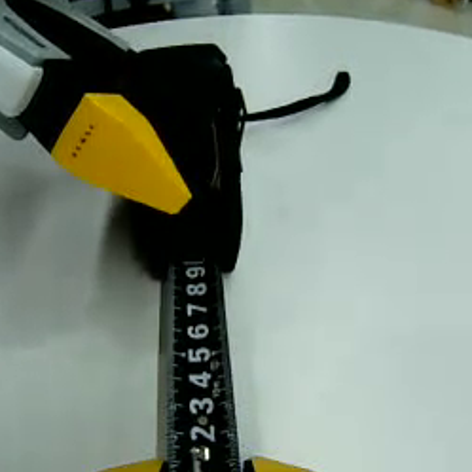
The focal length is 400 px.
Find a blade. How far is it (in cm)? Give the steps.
Position in the image: (198, 385)
Edge pixels: (169, 381), (229, 377)
Size in the image = sqrt((229 - 169)**2 + (381 - 377)**2) = 60 px
Actual size ~ 2.0 cm
Distance = focal length * actual size / size in the image = 400 * 2.0 / 60 = 13.3 cm
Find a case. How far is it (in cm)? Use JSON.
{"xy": [198, 139], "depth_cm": 15.6}
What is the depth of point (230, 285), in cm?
18.2
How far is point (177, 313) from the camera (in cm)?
14.5
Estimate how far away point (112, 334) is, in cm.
16.9
